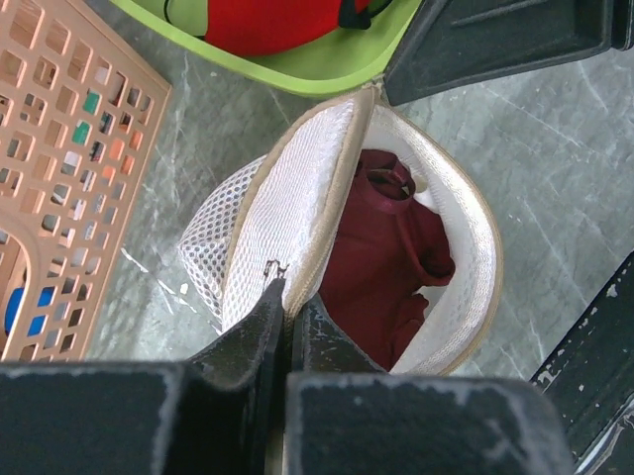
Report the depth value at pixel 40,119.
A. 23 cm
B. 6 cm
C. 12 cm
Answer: A. 23 cm
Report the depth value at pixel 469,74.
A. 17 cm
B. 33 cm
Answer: A. 17 cm
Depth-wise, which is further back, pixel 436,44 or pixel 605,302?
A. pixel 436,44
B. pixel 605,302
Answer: B. pixel 605,302
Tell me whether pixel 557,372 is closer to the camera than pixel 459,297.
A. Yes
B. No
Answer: B. No
